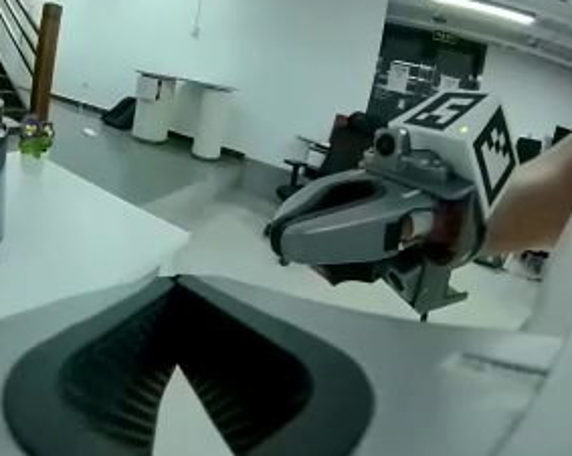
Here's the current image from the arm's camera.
The spot at pixel column 322, row 150 lies at roughly 2.6 meters from the camera.
Measured from the camera, the spot at pixel column 334, row 75 is 2.8 meters away.
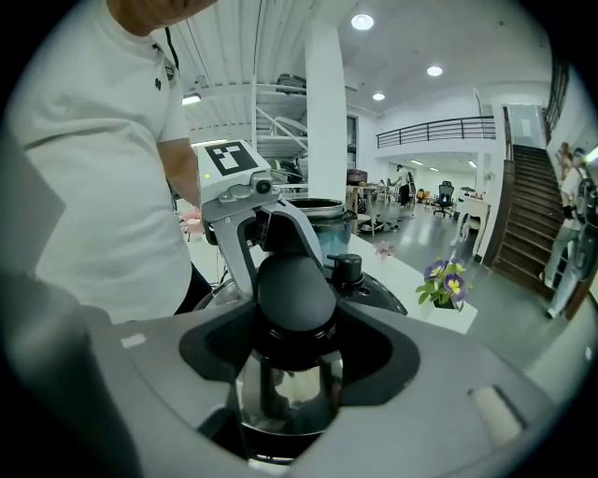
The spot at pixel column 269, row 147 lies at roughly 1.4 meters from the camera.
Measured from the camera, the pot at column 325, row 216 is 0.3 meters away.
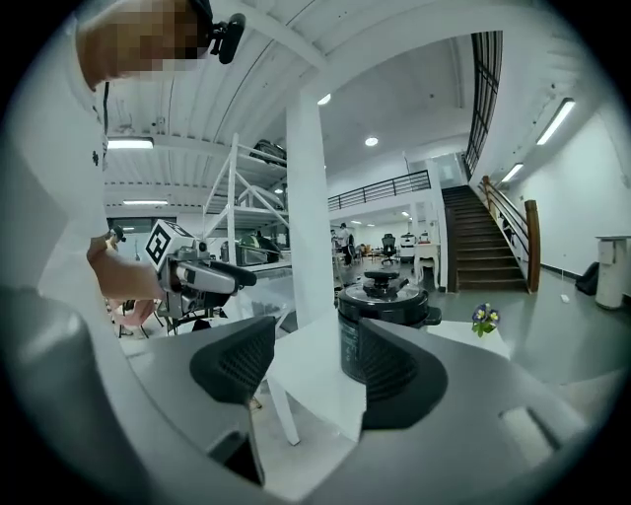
The cooker at column 383, row 314 lies at roughly 0.3 meters from the camera.
Measured from the camera, the spot at pixel column 347, row 119 is 4.2 meters away.
